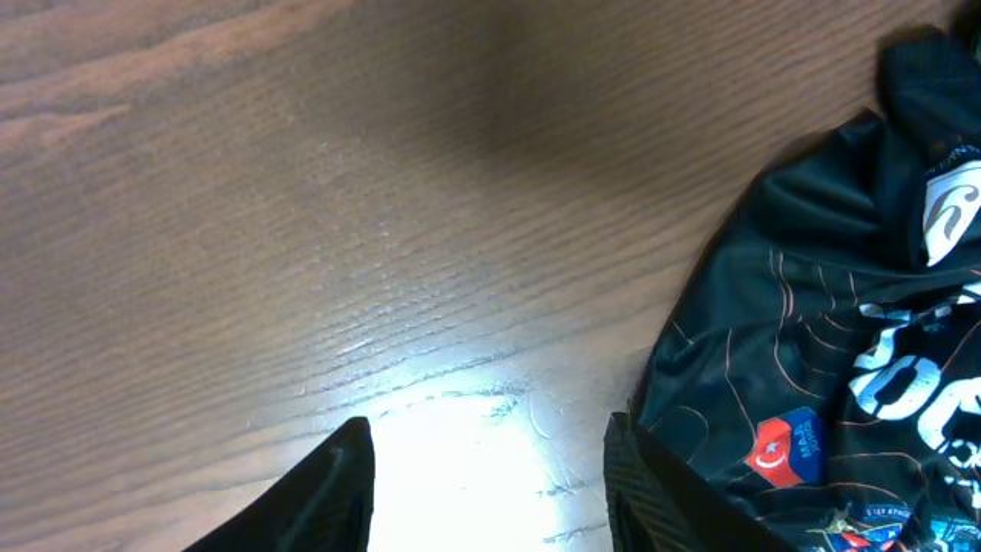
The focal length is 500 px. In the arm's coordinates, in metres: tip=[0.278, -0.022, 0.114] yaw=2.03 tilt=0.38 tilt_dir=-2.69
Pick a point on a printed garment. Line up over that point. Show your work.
Printed garment: pixel (808, 397)
Going straight down, the gripper lands at: (486, 337)
Gap right in the picture ~ 0.143 m
Gap up in the picture ~ -0.025 m
Picture right, in the arm's axes = (cos(yaw), sin(yaw)) = (cos(2.03), sin(2.03)) = (-0.443, 0.896)
Picture up, in the arm's axes = (-sin(yaw), cos(yaw)) = (-0.896, -0.443)
Move = gap right * picture right + gap up * picture up = 0.143 * (-0.443, 0.896) + (-0.025) * (-0.896, -0.443) = (-0.041, 0.139) m
New position = tip + move = (0.278, -0.022) + (-0.041, 0.139) = (0.237, 0.117) m
Length of the move = sqrt((-0.041)**2 + 0.139**2) = 0.145 m
Lined up before the move (within 0.02 m)? 0.145 >= 0.02, so no
